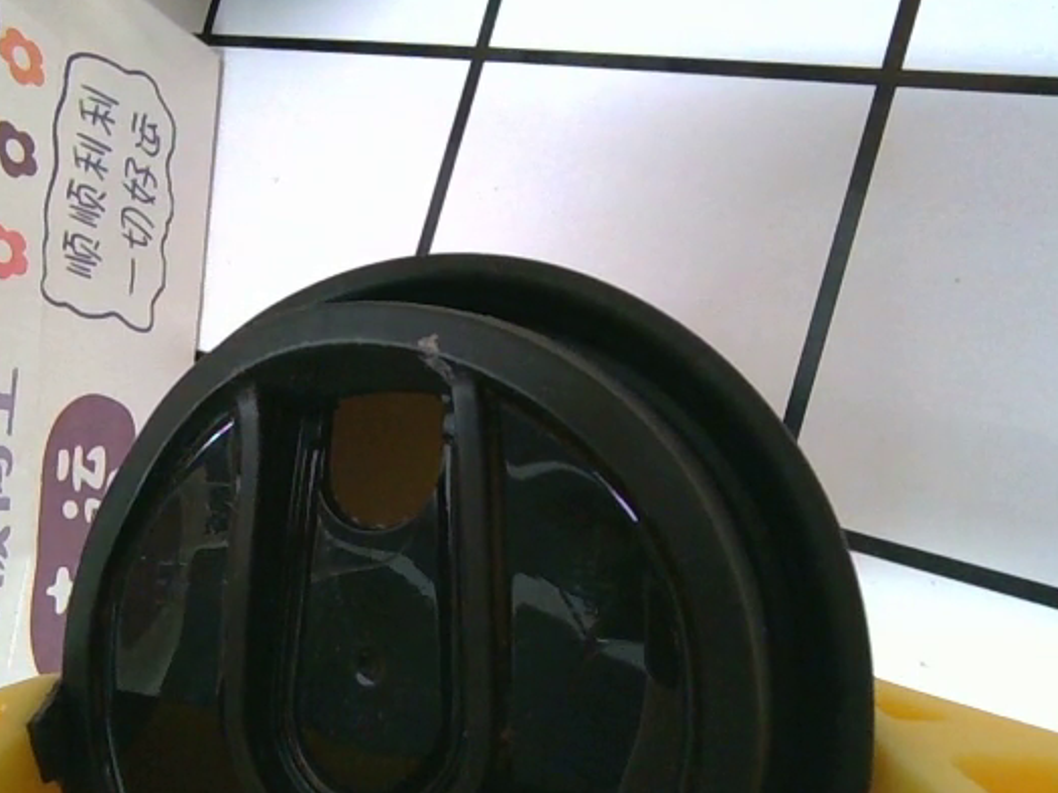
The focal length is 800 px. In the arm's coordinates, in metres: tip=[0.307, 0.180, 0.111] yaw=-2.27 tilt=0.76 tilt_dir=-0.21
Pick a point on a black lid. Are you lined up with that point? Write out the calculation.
Black lid: at (568, 674)
Going straight down, the gripper lands at: (439, 720)
Error right in the picture ≈ 0.022 m
Error up in the picture ≈ 0.008 m
Picture right, in the arm's axes = (cos(yaw), sin(yaw)) = (cos(-2.27), sin(-2.27)) = (-0.644, -0.765)
Picture up, in the arm's axes = (-sin(yaw), cos(yaw)) = (0.765, -0.644)
Move = error right · picture right + error up · picture up = 0.022 · (-0.644, -0.765) + 0.008 · (0.765, -0.644) = (-0.008, -0.022) m
Target = tip + move = (0.307, 0.180) + (-0.008, -0.022) = (0.299, 0.158) m
Distance to move = √((-0.008)² + (-0.022)²) = 0.023 m
Lined up (within 0.02 m)? 0.023 ≥ 0.02, so no
